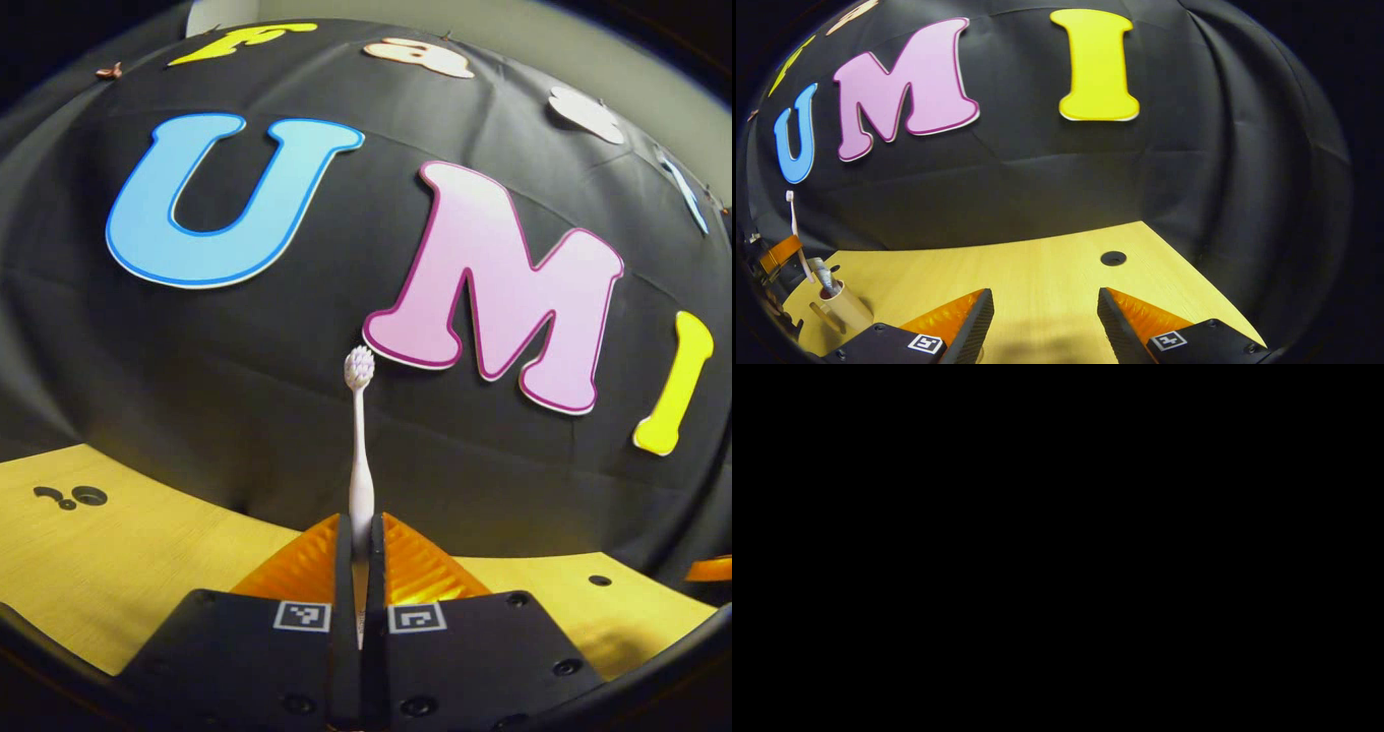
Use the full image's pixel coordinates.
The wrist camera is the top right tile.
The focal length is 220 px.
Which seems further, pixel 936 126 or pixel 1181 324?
pixel 936 126

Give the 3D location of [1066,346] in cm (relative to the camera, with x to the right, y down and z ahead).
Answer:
(1.5, 24.7, 19.7)

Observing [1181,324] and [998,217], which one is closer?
[1181,324]

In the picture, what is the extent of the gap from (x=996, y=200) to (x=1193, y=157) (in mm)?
505

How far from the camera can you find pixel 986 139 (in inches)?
15.17

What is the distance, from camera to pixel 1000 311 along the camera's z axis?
0.272 metres

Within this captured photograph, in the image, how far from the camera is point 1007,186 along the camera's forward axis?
436 mm

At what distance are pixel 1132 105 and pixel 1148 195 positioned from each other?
25.6cm

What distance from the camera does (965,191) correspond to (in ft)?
1.384

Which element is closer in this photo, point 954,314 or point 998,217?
point 954,314

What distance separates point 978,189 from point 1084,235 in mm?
284

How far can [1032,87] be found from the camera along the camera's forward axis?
363 mm

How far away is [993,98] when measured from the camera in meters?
0.355

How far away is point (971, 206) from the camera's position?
1.440 feet

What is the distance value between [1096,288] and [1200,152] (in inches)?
17.83

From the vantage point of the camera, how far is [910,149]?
1.147 ft

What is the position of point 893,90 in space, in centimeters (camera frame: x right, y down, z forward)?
(-32.3, -22.4, 28.4)

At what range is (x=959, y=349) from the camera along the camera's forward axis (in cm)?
5.5

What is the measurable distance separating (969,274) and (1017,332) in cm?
20.3

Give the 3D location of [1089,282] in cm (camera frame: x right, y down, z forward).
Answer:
(5.7, 20.2, 33.7)

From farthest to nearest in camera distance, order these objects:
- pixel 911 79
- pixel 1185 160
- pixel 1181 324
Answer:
pixel 1185 160 > pixel 911 79 > pixel 1181 324

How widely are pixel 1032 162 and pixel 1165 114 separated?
0.331m

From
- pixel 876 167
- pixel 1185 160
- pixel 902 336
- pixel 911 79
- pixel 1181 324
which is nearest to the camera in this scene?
pixel 902 336
